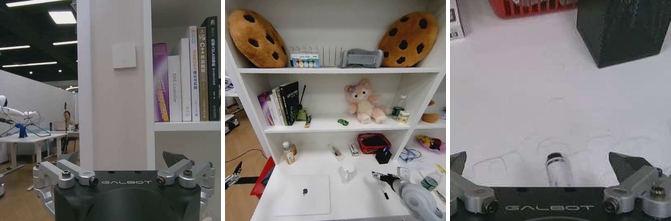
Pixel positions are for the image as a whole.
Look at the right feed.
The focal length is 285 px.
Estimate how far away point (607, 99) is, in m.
0.282
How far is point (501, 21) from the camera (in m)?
0.358
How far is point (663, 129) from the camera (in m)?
0.259
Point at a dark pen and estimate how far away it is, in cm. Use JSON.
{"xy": [556, 170], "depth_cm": 24.2}
